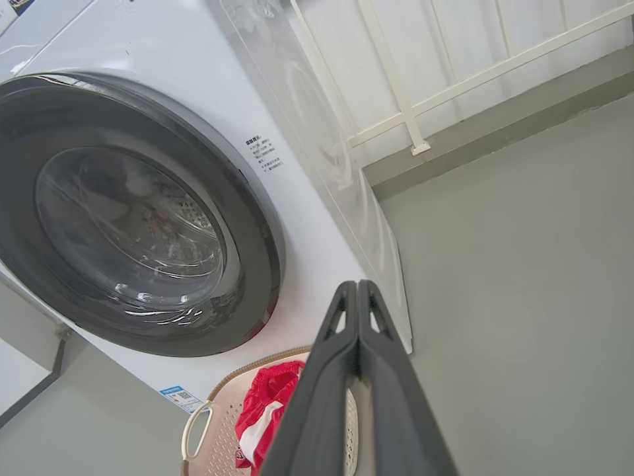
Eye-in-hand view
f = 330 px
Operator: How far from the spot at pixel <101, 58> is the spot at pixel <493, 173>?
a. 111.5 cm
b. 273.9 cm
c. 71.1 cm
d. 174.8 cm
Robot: a
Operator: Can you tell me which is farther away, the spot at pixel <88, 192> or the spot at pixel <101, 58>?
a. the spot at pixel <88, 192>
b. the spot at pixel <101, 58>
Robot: a
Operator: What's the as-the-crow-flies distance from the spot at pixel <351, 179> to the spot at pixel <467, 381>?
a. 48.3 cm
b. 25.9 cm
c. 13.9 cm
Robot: a
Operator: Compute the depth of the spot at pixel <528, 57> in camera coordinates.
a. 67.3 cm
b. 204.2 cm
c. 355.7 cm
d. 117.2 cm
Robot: d
